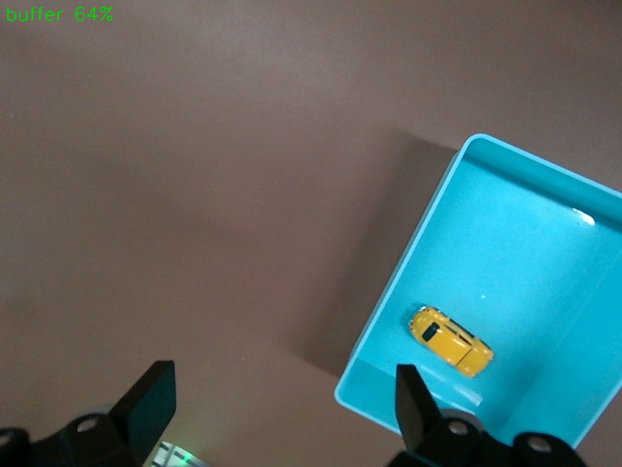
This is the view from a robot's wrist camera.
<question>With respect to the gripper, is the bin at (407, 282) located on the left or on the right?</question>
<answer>right</answer>
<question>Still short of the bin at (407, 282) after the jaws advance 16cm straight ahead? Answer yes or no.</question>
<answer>yes</answer>
